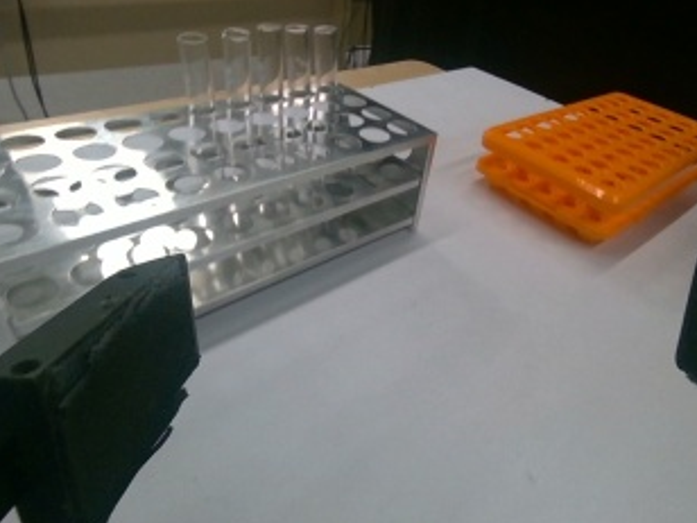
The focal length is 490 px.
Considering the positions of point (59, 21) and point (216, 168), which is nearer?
point (216, 168)

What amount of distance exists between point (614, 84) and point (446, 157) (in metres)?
0.91

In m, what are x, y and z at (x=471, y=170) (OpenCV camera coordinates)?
(0.111, -0.081, 0.434)

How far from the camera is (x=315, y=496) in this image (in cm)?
19.6

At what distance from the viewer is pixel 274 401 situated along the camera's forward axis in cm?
22.9

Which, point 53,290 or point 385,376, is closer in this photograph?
point 53,290

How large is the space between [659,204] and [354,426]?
361 mm

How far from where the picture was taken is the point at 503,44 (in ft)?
4.34

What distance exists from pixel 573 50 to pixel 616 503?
1.23 m

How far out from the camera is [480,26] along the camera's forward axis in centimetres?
136.4

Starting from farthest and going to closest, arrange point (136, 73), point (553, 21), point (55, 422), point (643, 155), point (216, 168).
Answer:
point (136, 73) → point (553, 21) → point (643, 155) → point (216, 168) → point (55, 422)

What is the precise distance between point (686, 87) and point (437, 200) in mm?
935

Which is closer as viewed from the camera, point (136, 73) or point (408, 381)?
point (408, 381)

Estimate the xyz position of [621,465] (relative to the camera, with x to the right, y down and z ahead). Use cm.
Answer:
(12.6, 9.4, 21.7)

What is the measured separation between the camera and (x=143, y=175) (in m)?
0.23

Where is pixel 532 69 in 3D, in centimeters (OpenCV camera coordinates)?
(49.2, -51.2, 127.2)

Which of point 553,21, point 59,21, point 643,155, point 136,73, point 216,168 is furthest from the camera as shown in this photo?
point 136,73

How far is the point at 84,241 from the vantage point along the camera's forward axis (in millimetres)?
198

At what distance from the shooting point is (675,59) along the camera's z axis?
38.94 inches

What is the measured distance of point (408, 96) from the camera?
564 millimetres

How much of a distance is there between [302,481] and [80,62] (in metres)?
1.57

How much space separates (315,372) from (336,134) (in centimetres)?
13.7

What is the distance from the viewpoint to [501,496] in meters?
0.20
